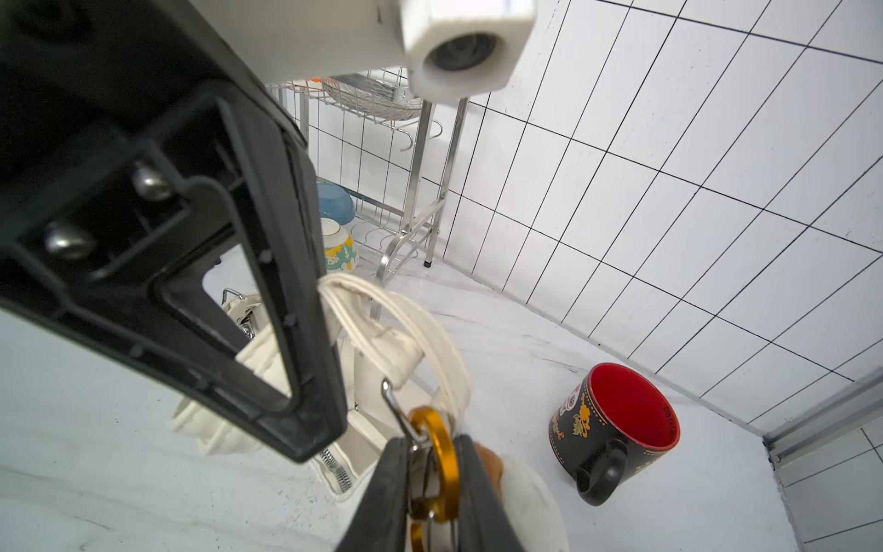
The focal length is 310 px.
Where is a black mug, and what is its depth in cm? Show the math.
Location: (596, 438)
Edges: (561, 464), (656, 389)
Span in pixels = √((656 − 561)² + (464 − 389)²) = 121 px
Actual span ≈ 14.6 cm
Depth = focal length × actual span ÷ span in pixels = 310 × 14.6 ÷ 121 = 37.4 cm
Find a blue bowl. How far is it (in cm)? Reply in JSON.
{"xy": [341, 208], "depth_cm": 59.8}
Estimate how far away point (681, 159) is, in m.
0.434
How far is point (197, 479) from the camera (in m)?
0.314
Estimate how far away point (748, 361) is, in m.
0.477
